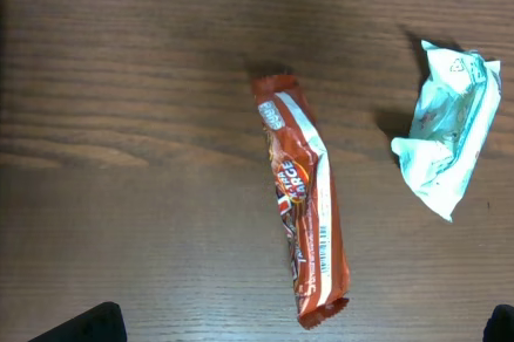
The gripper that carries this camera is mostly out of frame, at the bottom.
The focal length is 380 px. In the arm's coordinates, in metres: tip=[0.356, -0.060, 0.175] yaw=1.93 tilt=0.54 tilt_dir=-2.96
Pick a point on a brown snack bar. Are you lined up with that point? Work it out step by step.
Brown snack bar: pixel (301, 164)
Spot straight below the gripper: (274, 256)
Gap right in the picture ~ 0.016 m
Gap up in the picture ~ 0.063 m
Picture right, in the arm's axes = (cos(yaw), sin(yaw)) = (cos(1.93), sin(1.93)) = (-0.352, 0.936)
Picture up, in the arm's axes = (-sin(yaw), cos(yaw)) = (-0.936, -0.352)
Move = gap right * picture right + gap up * picture up = 0.016 * (-0.352, 0.936) + 0.063 * (-0.936, -0.352) = (-0.065, -0.007) m
New position = tip + move = (0.356, -0.060) + (-0.065, -0.007) = (0.291, -0.067) m
Distance to move = sqrt((-0.065)**2 + (-0.007)**2) = 0.065 m
Lined up (within 0.02 m)? 0.065 >= 0.02, so no
